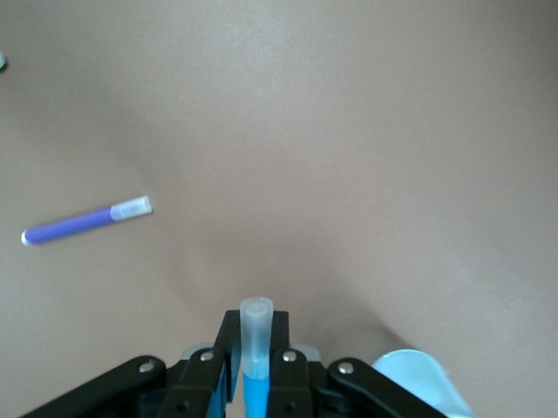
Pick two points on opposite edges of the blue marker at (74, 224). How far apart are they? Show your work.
Actual size ≈ 13.2 cm
Edge pixels: (22, 239), (149, 203)
Apparent size = √((149 − 22)² + (239 − 203)²) = 132 px
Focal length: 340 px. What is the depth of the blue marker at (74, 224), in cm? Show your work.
Depth = focal length × actual size / apparent size = 340 × 13.2 / 132 = 34.0 cm
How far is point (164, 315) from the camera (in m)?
0.349
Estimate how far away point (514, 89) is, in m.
0.306
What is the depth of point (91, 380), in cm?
10.3
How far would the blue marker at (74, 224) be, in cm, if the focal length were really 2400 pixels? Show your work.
Depth = focal length × actual size / apparent size = 2400 × 13.2 / 132 = 240.0 cm
